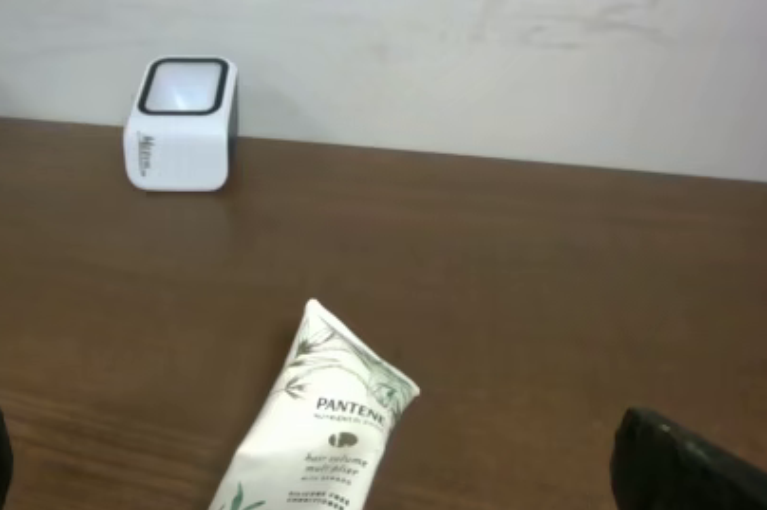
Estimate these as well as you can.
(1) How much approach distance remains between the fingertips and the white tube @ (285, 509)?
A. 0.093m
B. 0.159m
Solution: A
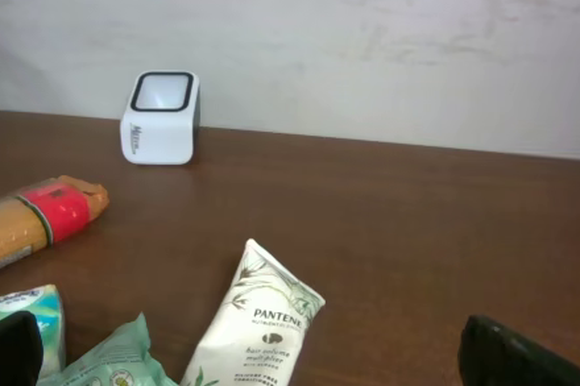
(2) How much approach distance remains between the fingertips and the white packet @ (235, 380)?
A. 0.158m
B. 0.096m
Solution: B
